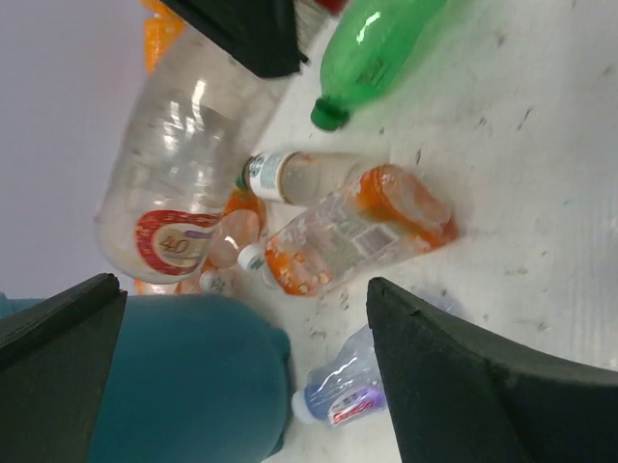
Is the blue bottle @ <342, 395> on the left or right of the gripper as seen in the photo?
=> right
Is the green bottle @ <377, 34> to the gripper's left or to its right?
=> right
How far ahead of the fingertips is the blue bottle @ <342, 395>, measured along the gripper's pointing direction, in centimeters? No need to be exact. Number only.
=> 4
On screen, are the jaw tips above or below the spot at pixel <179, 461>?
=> above
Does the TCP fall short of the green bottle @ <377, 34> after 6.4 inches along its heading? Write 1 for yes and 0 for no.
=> 1
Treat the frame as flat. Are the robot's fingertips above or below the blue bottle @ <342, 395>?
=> above
